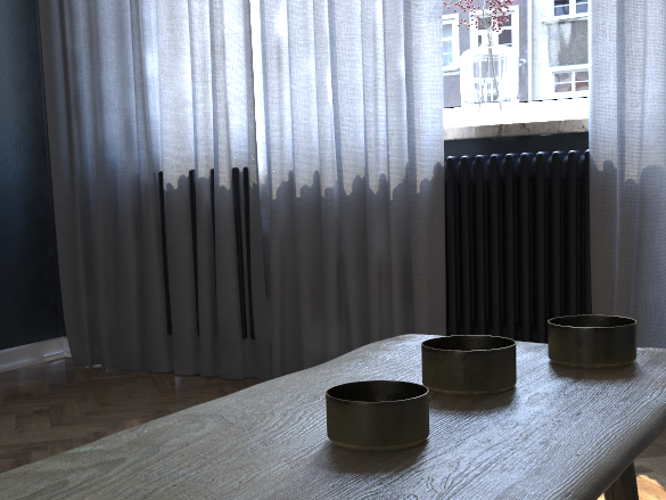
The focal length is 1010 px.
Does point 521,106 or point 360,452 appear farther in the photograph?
point 521,106

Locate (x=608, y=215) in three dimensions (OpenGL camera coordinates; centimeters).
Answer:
(76, 9, -287)

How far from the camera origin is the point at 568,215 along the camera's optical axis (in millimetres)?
2946

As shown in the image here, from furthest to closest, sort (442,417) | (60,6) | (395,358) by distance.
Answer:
(60,6) > (395,358) > (442,417)

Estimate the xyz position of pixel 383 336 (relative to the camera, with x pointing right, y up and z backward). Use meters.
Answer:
(0.16, -0.28, -3.22)

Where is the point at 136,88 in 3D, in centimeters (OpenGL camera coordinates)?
(-71, 58, -362)

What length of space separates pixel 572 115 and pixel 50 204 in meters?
2.11

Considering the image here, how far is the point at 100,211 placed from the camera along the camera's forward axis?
3.76 m

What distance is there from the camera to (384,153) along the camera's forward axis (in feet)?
10.4

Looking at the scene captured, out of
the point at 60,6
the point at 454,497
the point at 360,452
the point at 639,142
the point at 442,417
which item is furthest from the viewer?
the point at 60,6

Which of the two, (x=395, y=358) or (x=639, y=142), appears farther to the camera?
(x=639, y=142)

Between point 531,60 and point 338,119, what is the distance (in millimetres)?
663

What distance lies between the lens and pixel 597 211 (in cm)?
289

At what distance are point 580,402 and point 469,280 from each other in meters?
2.42

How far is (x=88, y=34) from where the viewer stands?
3708mm

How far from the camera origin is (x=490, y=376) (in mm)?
738

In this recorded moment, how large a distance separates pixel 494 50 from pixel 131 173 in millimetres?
1381

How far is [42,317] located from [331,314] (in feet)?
4.70

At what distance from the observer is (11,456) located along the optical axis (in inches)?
103

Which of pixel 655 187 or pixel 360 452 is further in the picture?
pixel 655 187

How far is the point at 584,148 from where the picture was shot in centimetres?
306

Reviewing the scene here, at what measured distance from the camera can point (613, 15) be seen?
2.82 metres

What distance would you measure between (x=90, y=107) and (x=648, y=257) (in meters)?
2.05
